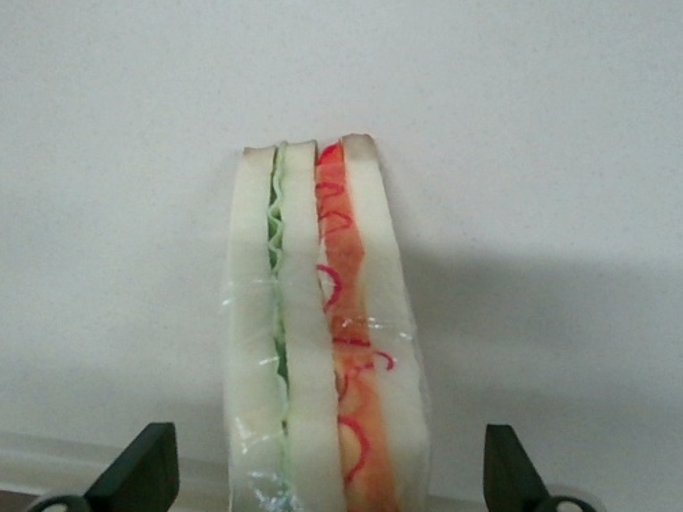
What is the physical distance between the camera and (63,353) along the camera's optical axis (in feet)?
0.702

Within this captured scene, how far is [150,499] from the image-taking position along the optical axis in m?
0.133

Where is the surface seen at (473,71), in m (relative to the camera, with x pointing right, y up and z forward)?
(0.046, 0.064, 0.181)

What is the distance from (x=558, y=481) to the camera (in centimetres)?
21.1

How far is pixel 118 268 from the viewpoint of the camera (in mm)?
205

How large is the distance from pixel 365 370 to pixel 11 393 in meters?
0.171

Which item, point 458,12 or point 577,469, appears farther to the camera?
point 577,469

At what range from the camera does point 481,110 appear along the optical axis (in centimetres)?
18.3

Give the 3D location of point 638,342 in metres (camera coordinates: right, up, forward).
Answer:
(0.115, -0.034, 0.196)

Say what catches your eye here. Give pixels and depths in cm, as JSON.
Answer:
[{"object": "sandwich", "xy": [322, 380], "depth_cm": 12.2}, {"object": "tray", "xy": [589, 136], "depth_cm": 18.2}]

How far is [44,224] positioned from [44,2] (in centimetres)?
7.8

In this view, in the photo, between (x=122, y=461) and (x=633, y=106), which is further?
(x=633, y=106)

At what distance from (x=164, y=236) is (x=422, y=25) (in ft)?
0.394

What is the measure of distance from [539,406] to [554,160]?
0.096 m

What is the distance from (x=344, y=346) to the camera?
0.416 feet

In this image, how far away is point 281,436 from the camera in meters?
0.116

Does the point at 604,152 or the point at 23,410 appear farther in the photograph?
the point at 23,410

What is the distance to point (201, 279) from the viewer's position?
0.204 m
